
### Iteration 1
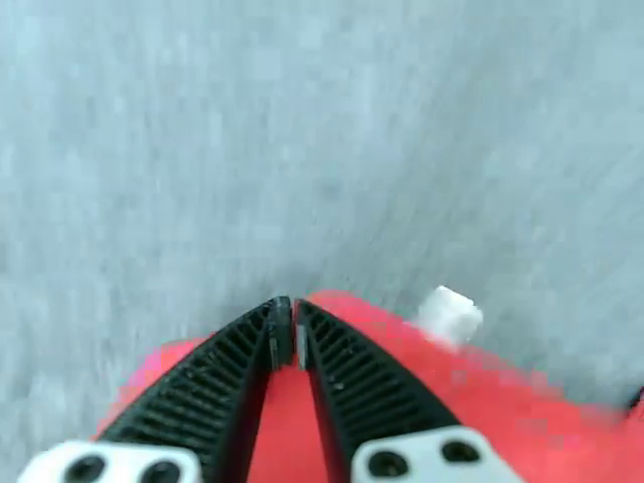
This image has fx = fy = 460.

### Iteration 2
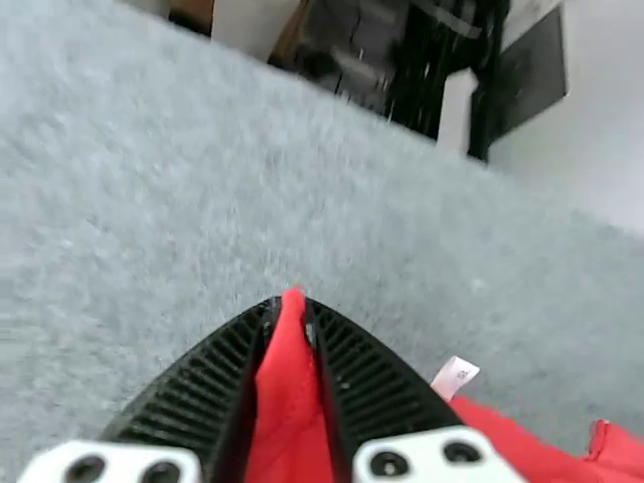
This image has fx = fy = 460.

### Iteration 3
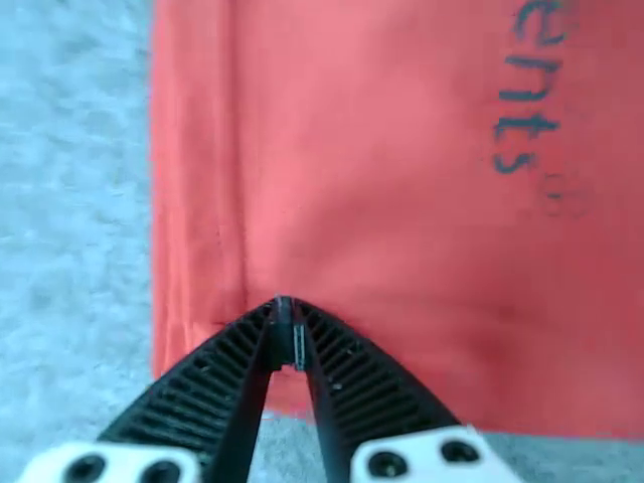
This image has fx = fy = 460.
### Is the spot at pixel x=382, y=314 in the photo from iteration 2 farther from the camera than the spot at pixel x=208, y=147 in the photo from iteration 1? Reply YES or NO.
YES

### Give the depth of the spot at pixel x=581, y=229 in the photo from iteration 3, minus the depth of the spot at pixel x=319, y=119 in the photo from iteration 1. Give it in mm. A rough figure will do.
-58 mm

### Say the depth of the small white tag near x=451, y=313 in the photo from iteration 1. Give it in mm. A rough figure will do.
181 mm

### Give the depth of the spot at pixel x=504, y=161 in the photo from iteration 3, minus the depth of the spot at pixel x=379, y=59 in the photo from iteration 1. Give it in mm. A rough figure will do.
-62 mm

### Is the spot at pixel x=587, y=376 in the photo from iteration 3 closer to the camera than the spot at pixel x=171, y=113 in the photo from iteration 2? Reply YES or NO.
YES

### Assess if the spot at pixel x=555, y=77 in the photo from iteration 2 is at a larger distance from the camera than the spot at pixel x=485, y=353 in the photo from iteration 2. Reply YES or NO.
YES

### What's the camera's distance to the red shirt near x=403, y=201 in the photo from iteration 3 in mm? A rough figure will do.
119 mm

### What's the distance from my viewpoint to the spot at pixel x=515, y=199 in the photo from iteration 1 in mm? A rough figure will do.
188 mm

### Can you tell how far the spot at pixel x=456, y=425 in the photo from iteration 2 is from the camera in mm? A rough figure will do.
82 mm

